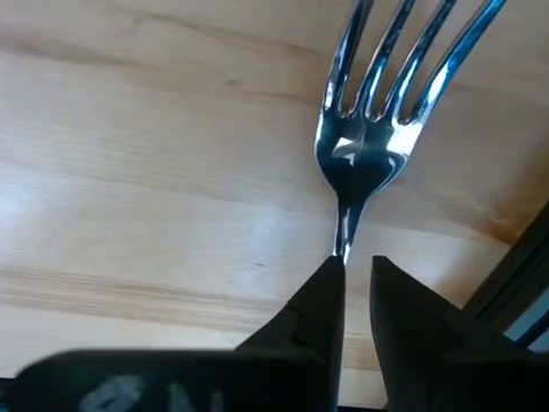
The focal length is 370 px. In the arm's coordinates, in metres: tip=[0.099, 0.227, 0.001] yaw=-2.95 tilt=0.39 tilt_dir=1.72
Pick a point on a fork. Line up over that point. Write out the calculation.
Fork: at (375, 136)
Spot straight below the gripper: (355, 243)
Gap right in the image: about 0.003 m
Gap up in the image: about 0.039 m
Image right, in the arm's axes = (cos(yaw), sin(yaw)) = (cos(-2.95), sin(-2.95)) = (-0.982, -0.190)
Image up, in the arm's axes = (-sin(yaw), cos(yaw)) = (0.190, -0.982)
Move = gap right * image right + gap up * image up = 0.003 * (-0.982, -0.190) + 0.039 * (0.190, -0.982) = (0.004, -0.039) m
Target = tip + move = (0.099, 0.227) + (0.004, -0.039) = (0.103, 0.188) m
Length of the move = sqrt(0.004^2 + (-0.039)^2) = 0.039 m
Lined up to begin with (within 0.02 m)? 0.039 >= 0.02, so no
